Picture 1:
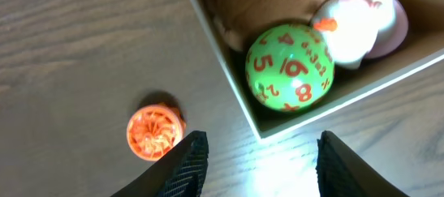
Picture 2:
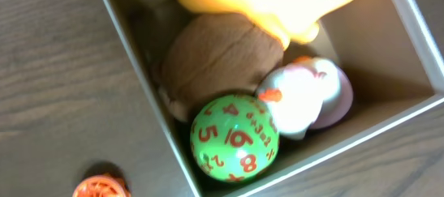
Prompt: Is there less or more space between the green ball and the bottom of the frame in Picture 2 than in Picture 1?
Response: less

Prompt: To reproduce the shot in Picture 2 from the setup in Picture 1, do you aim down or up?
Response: up

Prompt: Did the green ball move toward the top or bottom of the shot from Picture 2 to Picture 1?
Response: top

